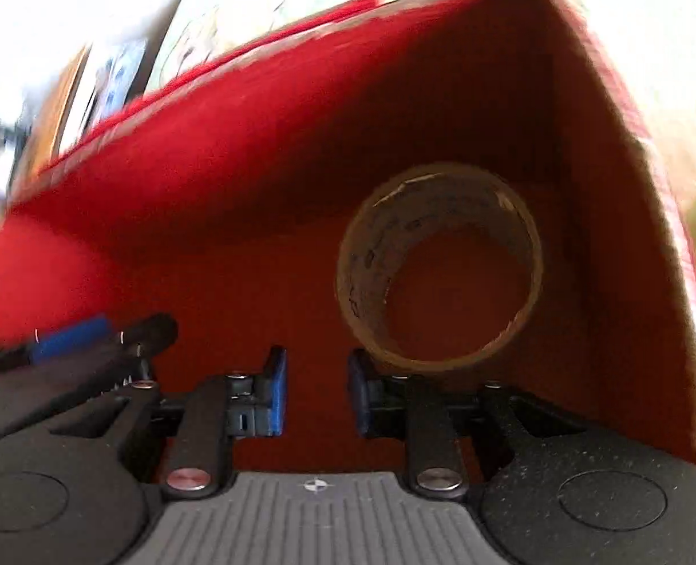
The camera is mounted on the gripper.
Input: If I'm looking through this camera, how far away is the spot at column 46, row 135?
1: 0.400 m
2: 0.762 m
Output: 1
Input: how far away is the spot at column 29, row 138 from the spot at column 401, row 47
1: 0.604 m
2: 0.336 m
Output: 1
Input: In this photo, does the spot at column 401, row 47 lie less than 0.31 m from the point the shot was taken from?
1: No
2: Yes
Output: 2
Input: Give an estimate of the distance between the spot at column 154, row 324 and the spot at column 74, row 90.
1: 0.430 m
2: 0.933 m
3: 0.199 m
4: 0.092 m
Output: 1
